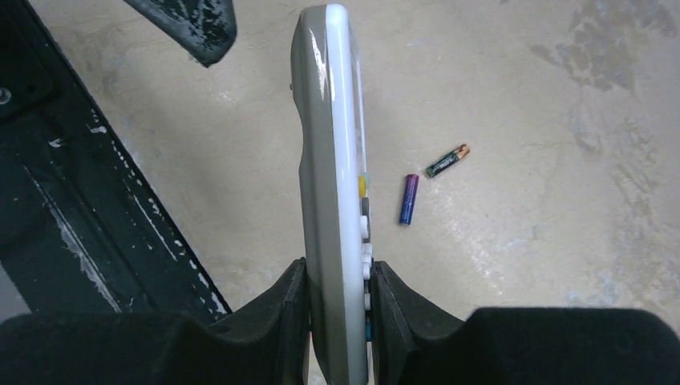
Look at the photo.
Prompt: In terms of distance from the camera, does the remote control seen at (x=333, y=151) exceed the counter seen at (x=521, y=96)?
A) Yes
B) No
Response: B)

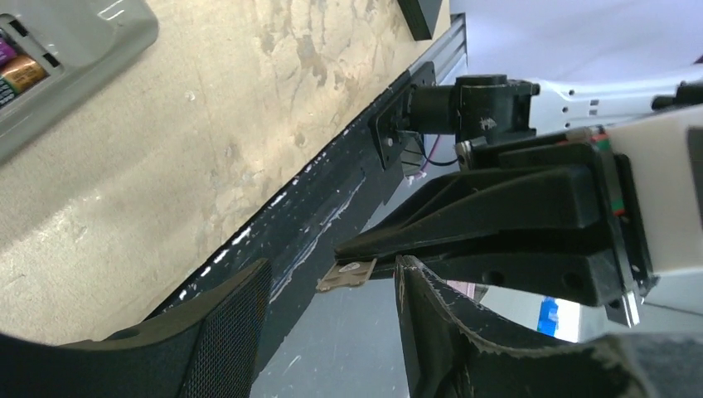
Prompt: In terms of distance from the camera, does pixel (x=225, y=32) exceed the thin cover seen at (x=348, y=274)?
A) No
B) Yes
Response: B)

